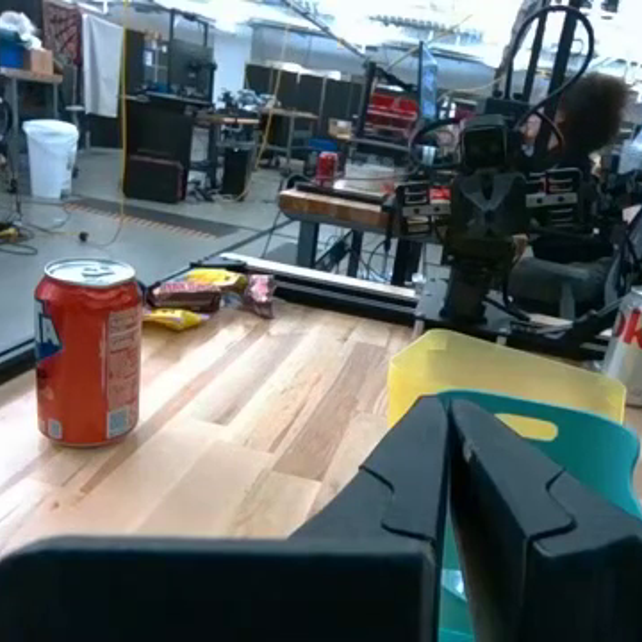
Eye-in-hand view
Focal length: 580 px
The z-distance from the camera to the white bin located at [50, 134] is 181.6 in.
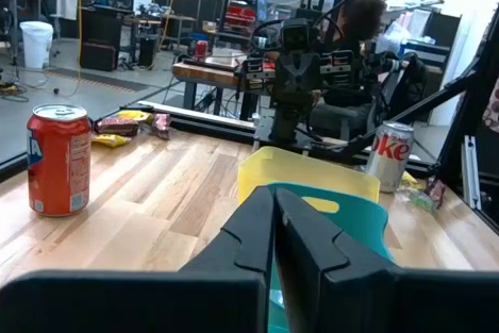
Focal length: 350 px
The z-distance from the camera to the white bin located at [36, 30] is 181.8 in.
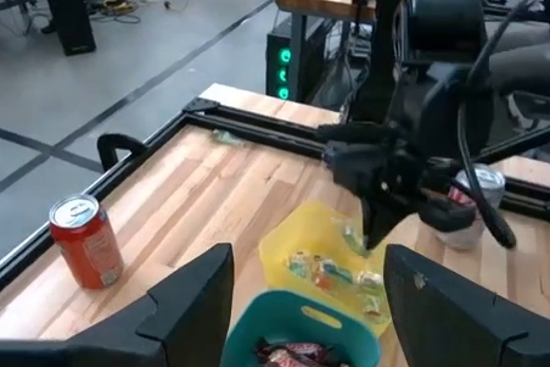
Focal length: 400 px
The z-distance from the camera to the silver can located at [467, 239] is 22.9 in.
